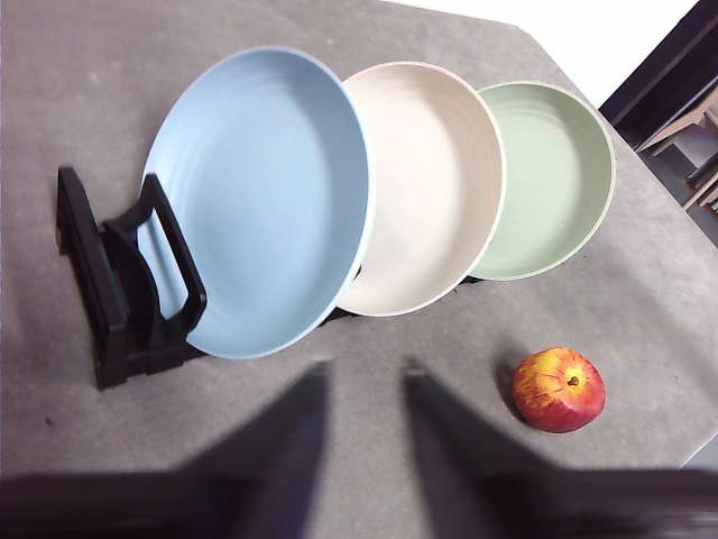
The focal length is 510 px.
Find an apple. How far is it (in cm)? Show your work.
Pixel: (560, 390)
Endpoints: (517, 410), (597, 370)
Span in the image = √((597 - 517)² + (410 - 370)²) = 89 px
Actual span ≈ 7.6 cm
Depth = focal length · actual span / span in the image = 510 · 7.6 / 89 = 43.6 cm
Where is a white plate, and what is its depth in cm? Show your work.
Pixel: (431, 185)
Endpoints: (420, 308), (426, 64)
Span in the image = √((426 - 420)² + (308 - 64)²) = 244 px
Actual span ≈ 18.6 cm
Depth = focal length · actual span / span in the image = 510 · 18.6 / 244 = 38.9 cm
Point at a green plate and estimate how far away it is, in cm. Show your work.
Pixel: (550, 176)
Endpoints: (540, 273), (549, 86)
Span in the image = √((549 - 540)² + (273 - 86)²) = 187 px
Actual span ≈ 18.3 cm
Depth = focal length · actual span / span in the image = 510 · 18.3 / 187 = 49.9 cm
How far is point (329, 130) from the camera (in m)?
0.32
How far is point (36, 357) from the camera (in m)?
0.32
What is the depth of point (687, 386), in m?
0.60
